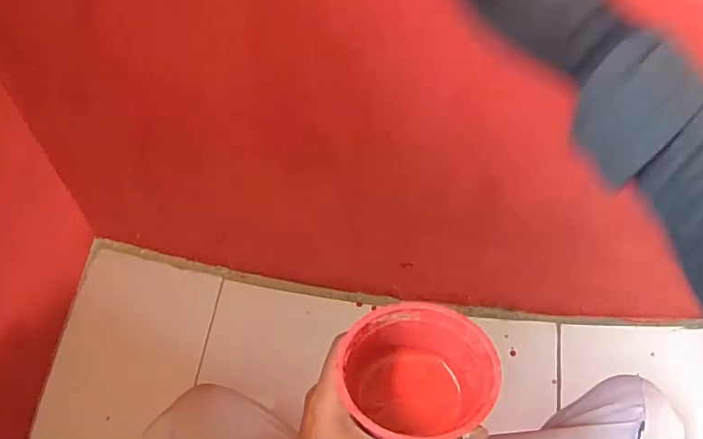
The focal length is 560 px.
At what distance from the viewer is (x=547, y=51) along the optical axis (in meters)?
0.283

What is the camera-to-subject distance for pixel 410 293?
91.4cm

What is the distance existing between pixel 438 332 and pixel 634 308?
27.88 inches

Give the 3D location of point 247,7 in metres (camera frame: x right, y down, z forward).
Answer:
(-0.098, -0.191, 0.483)

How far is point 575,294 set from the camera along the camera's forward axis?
858 millimetres

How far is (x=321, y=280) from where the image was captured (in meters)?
0.938

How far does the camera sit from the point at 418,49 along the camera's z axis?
1.556ft

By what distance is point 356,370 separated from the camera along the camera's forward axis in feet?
1.107

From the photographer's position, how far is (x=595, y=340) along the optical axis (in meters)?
0.924

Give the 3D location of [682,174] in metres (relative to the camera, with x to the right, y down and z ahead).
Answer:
(0.175, -0.016, 0.261)

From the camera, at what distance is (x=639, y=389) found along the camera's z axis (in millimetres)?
617

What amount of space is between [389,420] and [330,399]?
4.3 centimetres

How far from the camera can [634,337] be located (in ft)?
3.034

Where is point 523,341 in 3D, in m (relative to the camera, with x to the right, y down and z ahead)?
(0.291, 0.221, 0.935)
